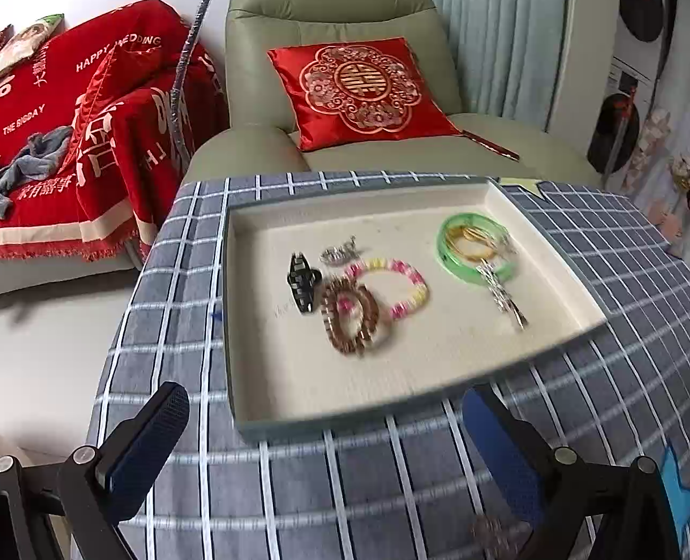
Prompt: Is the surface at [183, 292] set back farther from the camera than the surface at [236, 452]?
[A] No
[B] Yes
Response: B

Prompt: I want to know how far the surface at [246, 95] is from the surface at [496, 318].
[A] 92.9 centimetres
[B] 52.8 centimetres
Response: A

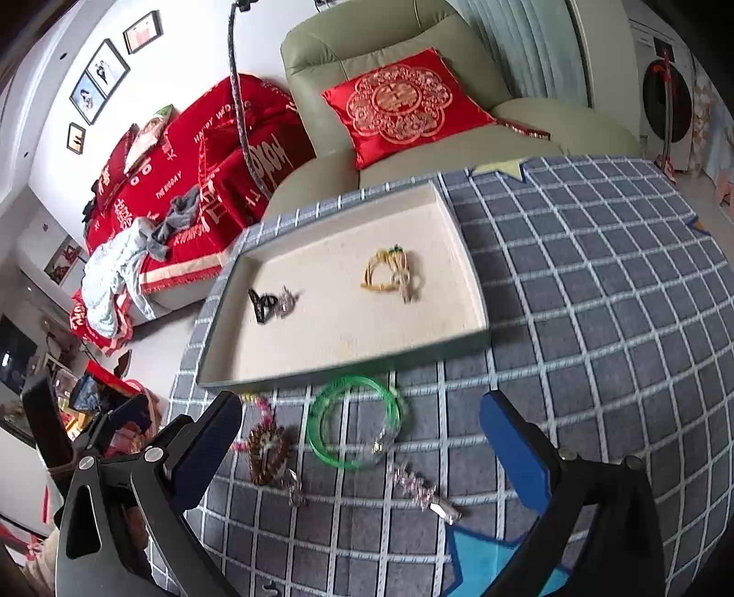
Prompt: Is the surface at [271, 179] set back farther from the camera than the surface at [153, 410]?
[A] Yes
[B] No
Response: A

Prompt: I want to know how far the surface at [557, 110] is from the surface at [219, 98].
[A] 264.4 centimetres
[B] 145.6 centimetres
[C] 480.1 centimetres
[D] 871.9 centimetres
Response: B

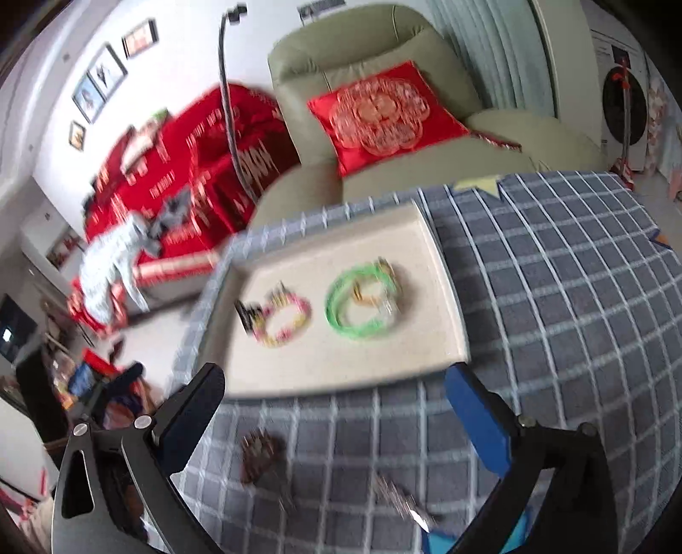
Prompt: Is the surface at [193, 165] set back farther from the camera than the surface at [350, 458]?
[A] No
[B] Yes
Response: B

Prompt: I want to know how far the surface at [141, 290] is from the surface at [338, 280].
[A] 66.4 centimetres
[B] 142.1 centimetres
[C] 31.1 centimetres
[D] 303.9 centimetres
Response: B

